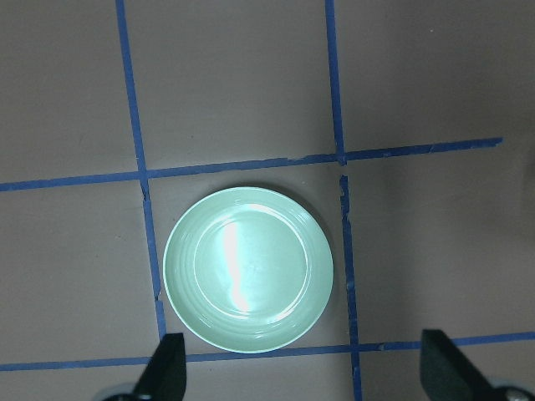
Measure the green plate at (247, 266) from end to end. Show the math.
True span ≈ 20.7 cm
Edge pixels: (162, 270), (333, 270)
Apparent span = 333 − 162 = 171 px
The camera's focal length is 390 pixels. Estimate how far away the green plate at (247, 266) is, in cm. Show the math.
Distance = focal length × true span ÷ apparent span = 390 × 20.7 ÷ 171 = 47.2 cm
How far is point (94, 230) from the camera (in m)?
0.489
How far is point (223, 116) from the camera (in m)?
0.464
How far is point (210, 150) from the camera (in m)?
0.470
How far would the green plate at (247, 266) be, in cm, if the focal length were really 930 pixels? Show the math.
Distance = focal length × true span ÷ apparent span = 930 × 20.7 ÷ 171 = 112.6 cm
